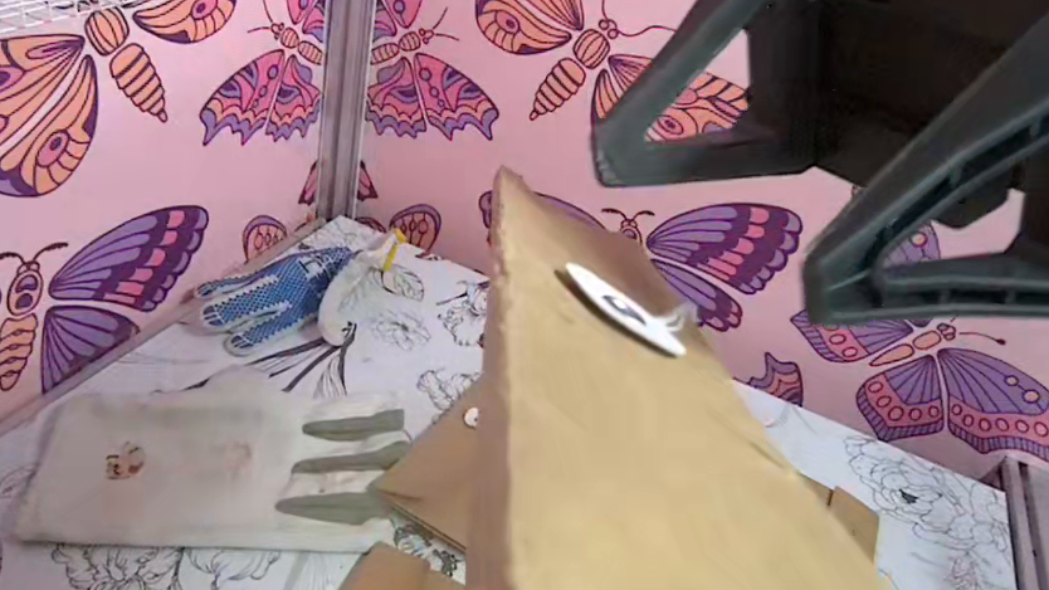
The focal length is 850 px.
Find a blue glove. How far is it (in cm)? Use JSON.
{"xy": [257, 306], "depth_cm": 76.7}
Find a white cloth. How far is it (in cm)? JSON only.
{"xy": [214, 443], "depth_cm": 62.4}
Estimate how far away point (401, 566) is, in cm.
56.7
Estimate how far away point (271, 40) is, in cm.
80.3
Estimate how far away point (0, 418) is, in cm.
63.5
